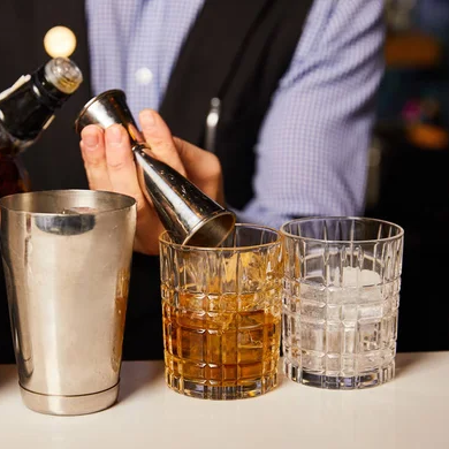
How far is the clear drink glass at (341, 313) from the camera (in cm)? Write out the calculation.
Endpoints: (341, 217), (341, 388)
True span ≈ 11.3 cm
Apparent span = 388 − 217 = 171 px
Focal length ≈ 1420 px
Depth = focal length × true span / apparent span = 1420 × 11.3 / 171 = 93.8 cm
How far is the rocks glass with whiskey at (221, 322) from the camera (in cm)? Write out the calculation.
Endpoints: (237, 223), (237, 399)
True span ≈ 11.4 cm
Apparent span = 399 − 223 = 176 px
Depth = focal length × true span / apparent span = 1420 × 11.4 / 176 = 92.0 cm
